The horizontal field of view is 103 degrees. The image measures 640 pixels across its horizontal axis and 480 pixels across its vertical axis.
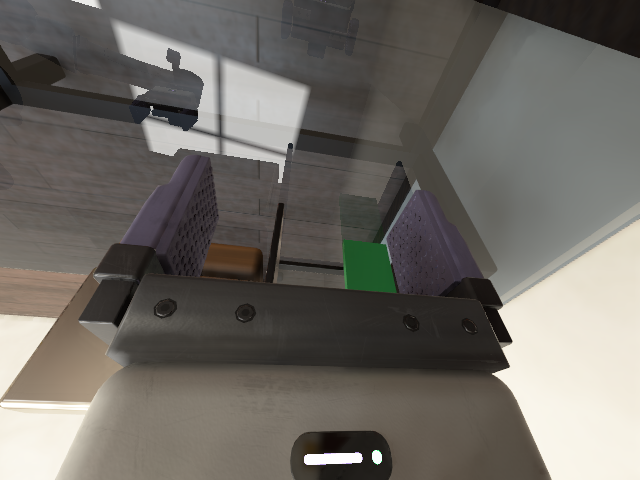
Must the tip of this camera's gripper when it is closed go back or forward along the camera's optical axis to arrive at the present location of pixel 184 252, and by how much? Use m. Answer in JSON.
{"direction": "back", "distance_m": 0.040}

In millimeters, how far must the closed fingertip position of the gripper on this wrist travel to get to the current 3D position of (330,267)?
389

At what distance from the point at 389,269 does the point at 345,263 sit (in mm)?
76

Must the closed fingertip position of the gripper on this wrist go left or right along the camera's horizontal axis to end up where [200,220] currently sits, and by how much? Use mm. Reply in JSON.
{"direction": "left", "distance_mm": 45}

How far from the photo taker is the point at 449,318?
0.071 metres

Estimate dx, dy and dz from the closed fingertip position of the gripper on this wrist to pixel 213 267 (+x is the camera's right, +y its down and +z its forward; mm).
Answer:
(-175, 65, 296)

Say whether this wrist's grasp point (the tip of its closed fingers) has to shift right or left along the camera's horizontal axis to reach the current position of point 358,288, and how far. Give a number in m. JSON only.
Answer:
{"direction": "right", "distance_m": 0.063}

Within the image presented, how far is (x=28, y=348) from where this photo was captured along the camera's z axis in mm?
2424

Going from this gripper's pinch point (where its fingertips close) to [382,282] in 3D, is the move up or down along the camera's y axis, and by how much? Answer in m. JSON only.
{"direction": "down", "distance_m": 0.087}

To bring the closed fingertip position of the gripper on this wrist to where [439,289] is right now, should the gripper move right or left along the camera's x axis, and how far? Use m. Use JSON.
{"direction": "right", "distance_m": 0.050}

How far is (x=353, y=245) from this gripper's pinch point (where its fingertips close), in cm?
32.7

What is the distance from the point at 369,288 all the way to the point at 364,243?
9.2 centimetres

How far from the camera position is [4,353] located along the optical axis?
236.7 cm

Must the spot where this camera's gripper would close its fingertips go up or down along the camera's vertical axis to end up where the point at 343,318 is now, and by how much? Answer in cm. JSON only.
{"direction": "down", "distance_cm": 3.9}

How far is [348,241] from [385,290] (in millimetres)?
108

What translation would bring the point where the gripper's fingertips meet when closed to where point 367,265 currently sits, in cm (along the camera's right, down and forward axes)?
(8.3, 6.1, 29.6)

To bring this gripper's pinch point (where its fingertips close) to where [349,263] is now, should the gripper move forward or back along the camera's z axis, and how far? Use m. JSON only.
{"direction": "forward", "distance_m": 0.292}

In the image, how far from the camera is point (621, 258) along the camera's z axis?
0.436 meters

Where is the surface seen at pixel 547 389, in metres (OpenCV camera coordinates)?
(0.473, 0.311, 0.528)

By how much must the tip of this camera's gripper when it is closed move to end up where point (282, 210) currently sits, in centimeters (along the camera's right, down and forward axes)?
(-5.2, -2.6, 24.8)
